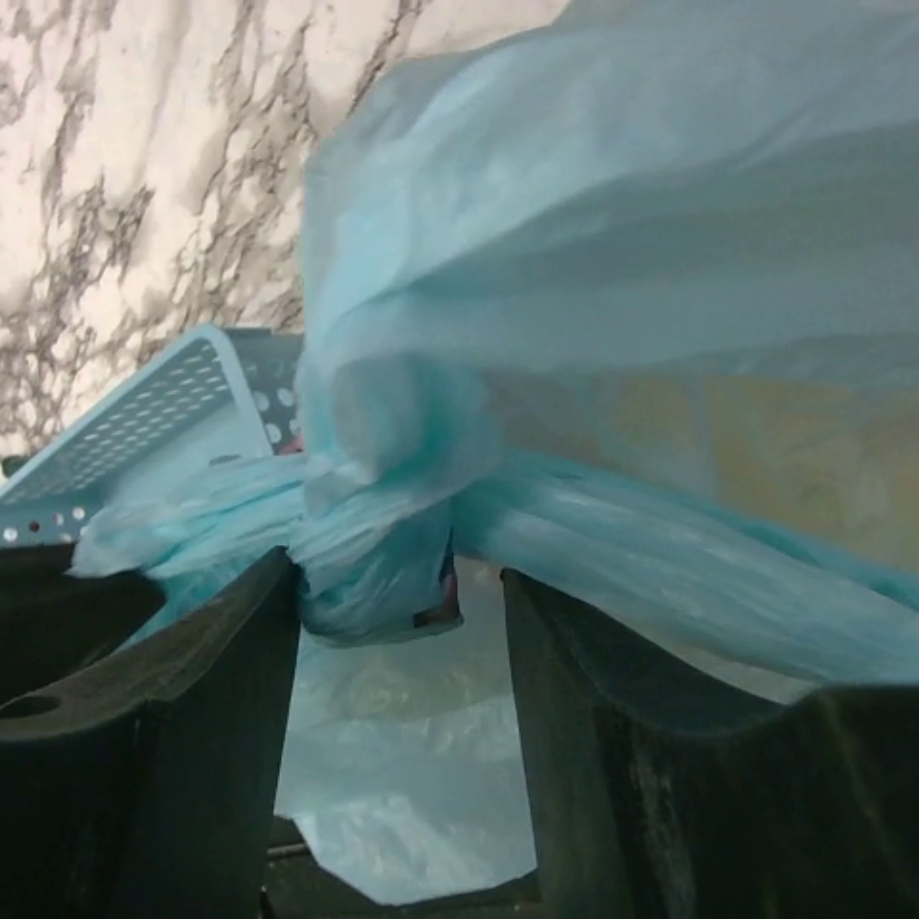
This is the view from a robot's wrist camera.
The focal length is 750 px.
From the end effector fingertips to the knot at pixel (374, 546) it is 2.2 cm.
